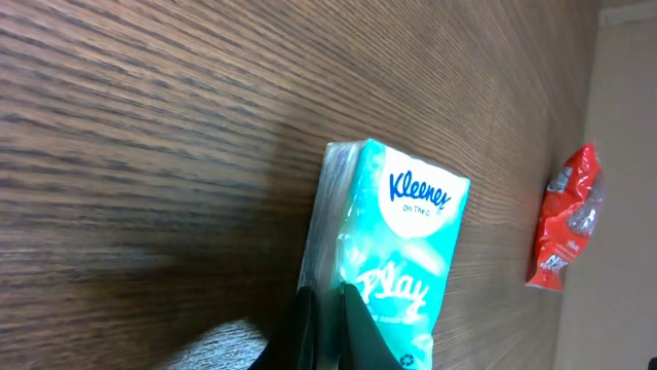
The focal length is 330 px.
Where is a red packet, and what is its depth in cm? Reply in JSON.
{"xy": [573, 198], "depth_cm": 34.4}
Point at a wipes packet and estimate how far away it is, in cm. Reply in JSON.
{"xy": [407, 196], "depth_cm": 10.0}
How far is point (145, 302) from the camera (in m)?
0.075
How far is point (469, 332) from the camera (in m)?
0.232
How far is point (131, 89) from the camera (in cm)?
7.0
